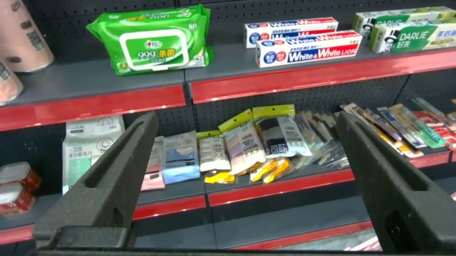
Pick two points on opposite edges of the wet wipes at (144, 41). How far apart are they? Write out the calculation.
True span ≈ 18.1 cm
Endpoints: (104, 45), (206, 36)
Span in pixels = √((206 - 104)² + (45 - 36)²) = 102 px
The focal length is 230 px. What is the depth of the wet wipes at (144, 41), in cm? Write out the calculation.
Distance from the camera = focal length × true span / span in pixels = 230 × 18.1 / 102 = 40.8 cm
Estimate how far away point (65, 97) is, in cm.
42.1
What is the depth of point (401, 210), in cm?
7.8
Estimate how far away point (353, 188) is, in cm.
108.5
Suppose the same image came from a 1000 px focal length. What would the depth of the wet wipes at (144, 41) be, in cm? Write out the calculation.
Distance from the camera = focal length × true span / span in pixels = 1000 × 18.1 / 102 = 177.5 cm
